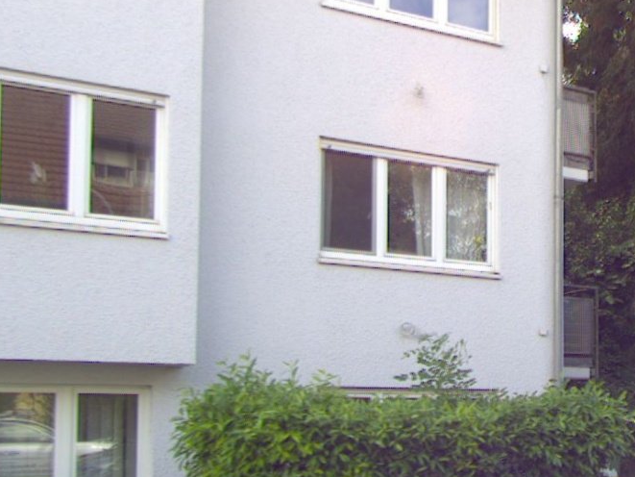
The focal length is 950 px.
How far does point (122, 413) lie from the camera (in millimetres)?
11039

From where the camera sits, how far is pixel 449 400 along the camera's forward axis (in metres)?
7.64

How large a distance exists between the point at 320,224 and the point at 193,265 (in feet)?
5.24

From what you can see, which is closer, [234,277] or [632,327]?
[234,277]

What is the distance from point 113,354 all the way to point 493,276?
4.39 metres

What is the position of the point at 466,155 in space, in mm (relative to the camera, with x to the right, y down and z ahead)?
(1732, -929, 10978)

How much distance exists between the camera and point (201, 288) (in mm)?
9629

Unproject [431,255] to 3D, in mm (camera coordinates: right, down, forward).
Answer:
(1297, 172, 10707)

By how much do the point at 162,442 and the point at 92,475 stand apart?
0.75m

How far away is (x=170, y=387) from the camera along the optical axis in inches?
371

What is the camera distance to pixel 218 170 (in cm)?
988

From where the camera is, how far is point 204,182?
981 cm

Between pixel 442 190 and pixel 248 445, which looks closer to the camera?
pixel 248 445

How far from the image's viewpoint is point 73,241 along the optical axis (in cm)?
881

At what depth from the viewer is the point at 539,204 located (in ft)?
36.7

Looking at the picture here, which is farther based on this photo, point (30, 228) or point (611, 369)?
point (611, 369)

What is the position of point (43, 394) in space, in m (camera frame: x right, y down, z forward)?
(-2.49, 1.41, 9.23)

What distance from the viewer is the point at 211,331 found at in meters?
9.63

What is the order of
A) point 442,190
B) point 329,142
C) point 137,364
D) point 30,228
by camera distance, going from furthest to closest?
point 442,190 → point 329,142 → point 137,364 → point 30,228

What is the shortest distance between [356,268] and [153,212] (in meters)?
2.26

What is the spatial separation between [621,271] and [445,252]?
17.2 ft

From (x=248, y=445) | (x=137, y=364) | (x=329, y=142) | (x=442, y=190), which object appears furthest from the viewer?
(x=442, y=190)

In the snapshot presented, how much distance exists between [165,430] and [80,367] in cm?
182
